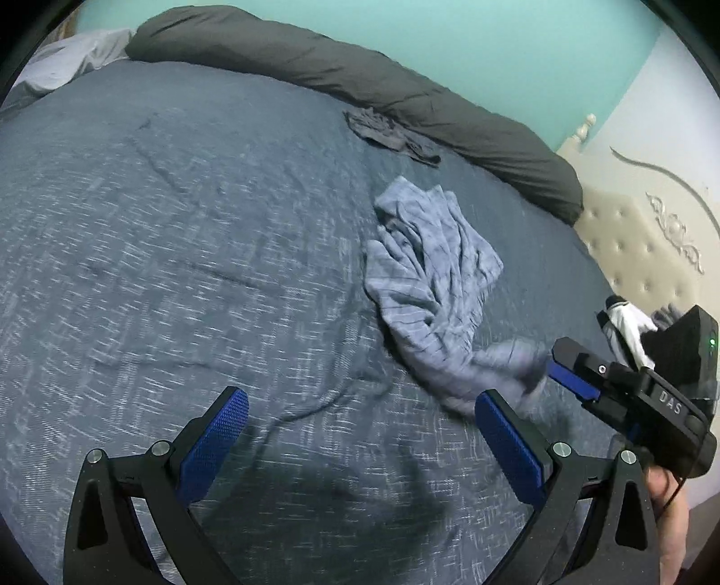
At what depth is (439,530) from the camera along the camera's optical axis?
0.14 m

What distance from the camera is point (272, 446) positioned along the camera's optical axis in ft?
0.47

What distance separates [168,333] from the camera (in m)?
0.15

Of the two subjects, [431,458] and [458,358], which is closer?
[431,458]

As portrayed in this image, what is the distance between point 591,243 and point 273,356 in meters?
1.20

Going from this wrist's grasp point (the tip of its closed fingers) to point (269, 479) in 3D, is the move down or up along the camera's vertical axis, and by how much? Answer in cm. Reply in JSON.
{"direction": "down", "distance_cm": 6.3}

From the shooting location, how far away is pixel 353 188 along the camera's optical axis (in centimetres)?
33.4

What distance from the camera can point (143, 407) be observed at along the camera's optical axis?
0.12 m

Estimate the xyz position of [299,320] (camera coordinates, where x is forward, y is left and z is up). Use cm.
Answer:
(19.9, 4.5, -1.0)

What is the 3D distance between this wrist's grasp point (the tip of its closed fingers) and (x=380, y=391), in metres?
0.07

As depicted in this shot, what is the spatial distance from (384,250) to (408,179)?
28.8 centimetres

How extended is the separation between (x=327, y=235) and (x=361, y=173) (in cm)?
17.3

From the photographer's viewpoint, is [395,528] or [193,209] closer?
[395,528]

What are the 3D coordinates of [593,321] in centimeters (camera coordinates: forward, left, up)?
(49.7, -56.7, -3.7)

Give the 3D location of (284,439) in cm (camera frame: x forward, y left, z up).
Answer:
(14.8, 4.6, -8.0)

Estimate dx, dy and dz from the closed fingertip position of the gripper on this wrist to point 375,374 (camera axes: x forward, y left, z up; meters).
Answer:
(0.071, -0.011, -0.016)

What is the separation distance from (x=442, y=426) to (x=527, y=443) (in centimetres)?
14.2

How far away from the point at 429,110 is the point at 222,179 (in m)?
0.72

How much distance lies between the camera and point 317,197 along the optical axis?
0.944ft

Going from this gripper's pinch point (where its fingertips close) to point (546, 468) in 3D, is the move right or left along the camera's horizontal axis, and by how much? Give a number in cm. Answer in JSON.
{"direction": "right", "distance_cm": 5.3}

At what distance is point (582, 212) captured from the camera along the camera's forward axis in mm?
843

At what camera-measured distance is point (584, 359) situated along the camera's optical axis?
132 millimetres

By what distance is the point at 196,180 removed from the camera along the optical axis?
0.731ft

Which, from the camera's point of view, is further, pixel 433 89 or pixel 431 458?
pixel 433 89

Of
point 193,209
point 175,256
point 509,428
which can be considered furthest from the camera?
point 193,209

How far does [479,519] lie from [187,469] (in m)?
0.21

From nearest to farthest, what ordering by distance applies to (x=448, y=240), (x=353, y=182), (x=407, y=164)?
(x=448, y=240) → (x=353, y=182) → (x=407, y=164)
